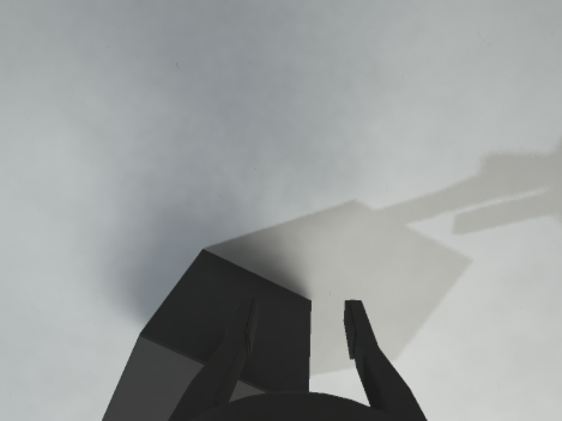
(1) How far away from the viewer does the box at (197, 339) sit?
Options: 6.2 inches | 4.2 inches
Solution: 6.2 inches
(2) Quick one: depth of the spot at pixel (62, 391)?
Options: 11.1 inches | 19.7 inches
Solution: 11.1 inches
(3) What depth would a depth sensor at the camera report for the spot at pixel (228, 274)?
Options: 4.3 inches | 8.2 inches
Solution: 8.2 inches
